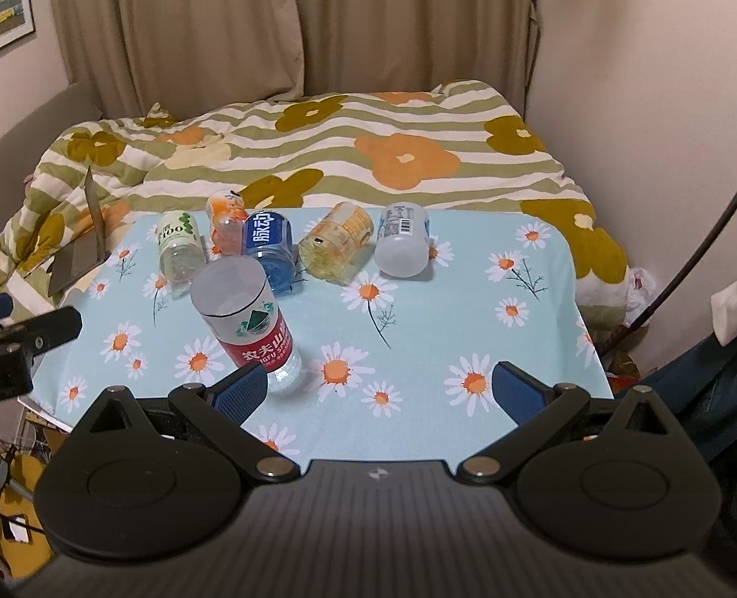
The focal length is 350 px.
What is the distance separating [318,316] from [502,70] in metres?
1.436

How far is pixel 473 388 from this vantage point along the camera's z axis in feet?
1.023

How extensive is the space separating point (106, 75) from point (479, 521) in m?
1.988

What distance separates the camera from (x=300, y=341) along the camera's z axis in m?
0.355

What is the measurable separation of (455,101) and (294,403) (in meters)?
1.233

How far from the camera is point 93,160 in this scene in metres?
0.862

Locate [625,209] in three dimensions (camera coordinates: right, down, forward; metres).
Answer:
(0.684, -0.229, 0.729)

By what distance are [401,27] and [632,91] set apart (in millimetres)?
966

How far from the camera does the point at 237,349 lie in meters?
0.258

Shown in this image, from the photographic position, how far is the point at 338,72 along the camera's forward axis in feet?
4.238

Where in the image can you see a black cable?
(678, 284)

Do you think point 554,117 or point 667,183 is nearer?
point 667,183

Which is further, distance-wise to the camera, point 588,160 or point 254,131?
point 254,131

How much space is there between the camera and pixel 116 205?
90.2 centimetres

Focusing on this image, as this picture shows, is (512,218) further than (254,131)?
No

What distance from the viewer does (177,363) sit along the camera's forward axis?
0.341 meters

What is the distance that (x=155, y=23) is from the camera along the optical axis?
38.34 inches

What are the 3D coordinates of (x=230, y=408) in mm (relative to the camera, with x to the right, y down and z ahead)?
(-44, 36, 103)
